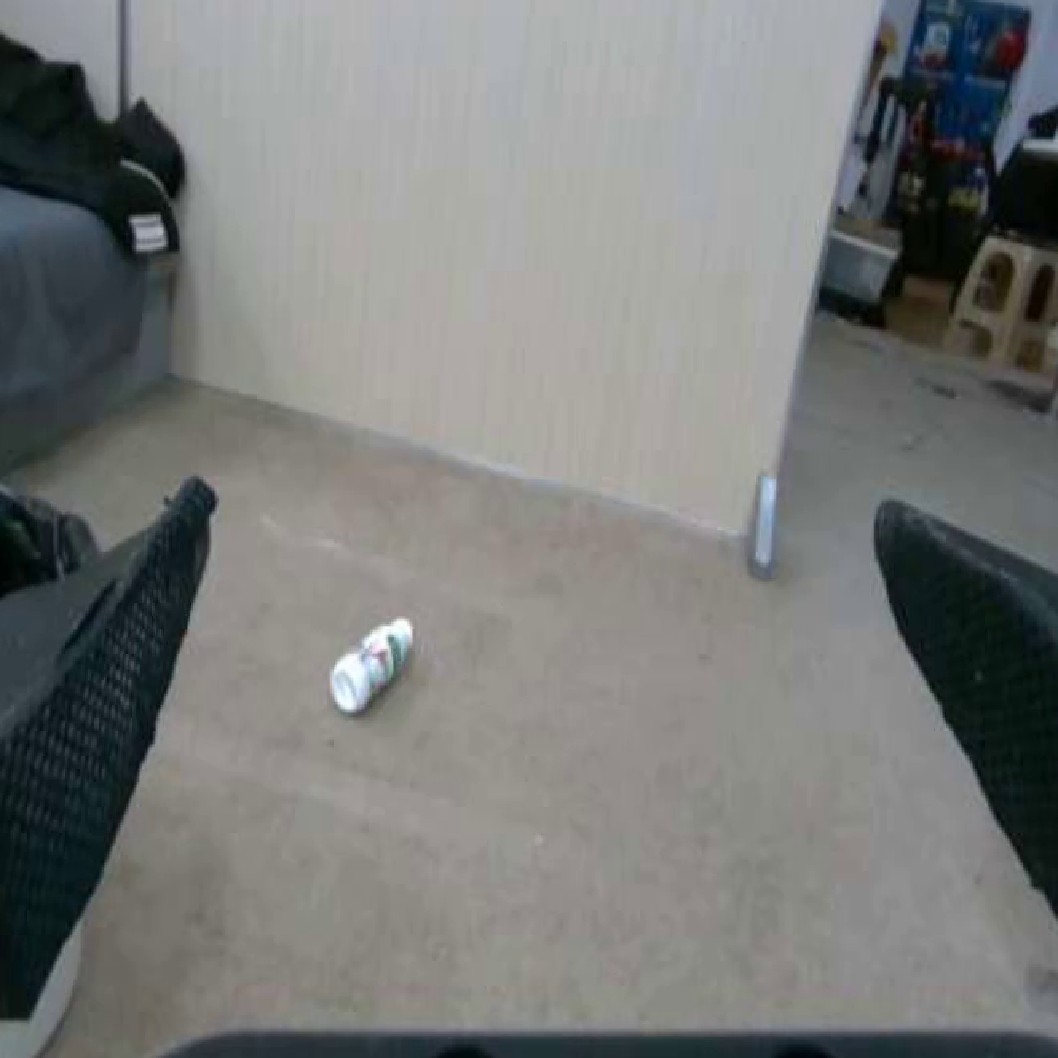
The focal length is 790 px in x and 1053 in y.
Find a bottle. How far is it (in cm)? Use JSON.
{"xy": [369, 664], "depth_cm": 90.5}
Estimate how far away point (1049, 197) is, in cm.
406.2
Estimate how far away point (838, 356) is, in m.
3.200
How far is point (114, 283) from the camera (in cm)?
131.5
